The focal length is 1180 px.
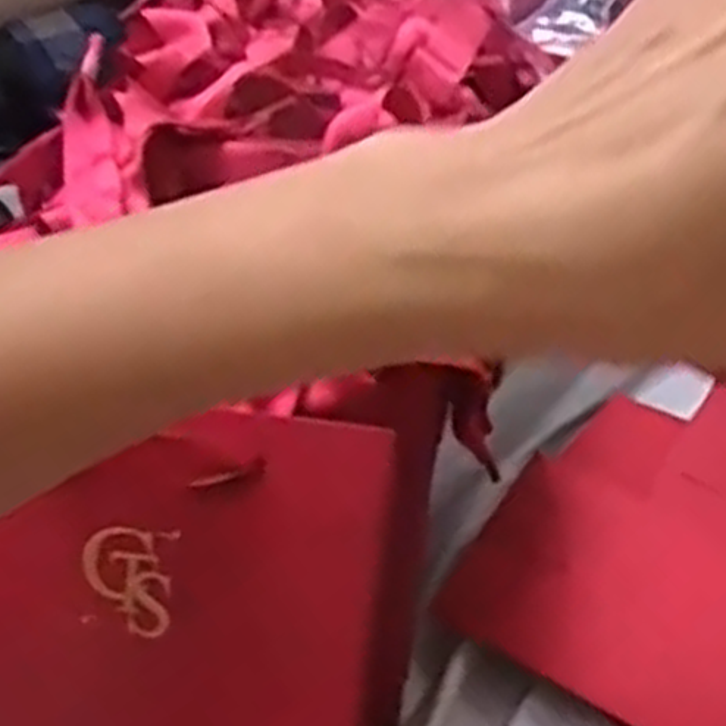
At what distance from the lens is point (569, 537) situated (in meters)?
0.388

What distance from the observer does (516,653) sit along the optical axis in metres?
0.377

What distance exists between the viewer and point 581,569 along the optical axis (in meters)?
0.382

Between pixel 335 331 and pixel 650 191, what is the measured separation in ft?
0.204

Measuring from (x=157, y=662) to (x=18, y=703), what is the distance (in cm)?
4.3

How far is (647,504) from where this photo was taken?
0.392 metres

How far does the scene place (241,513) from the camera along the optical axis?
330mm

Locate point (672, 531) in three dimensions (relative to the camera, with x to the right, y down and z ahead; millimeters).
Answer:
(101, 55, 384)

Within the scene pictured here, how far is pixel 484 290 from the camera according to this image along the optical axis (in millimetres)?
215

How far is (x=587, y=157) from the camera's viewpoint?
0.219 meters

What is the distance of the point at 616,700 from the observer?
0.364 metres

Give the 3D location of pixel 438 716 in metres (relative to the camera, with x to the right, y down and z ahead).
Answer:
(0.024, 0.110, 0.363)

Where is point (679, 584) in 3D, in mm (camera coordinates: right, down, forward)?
(101, 71, 374)

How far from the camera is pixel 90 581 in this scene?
0.333 m
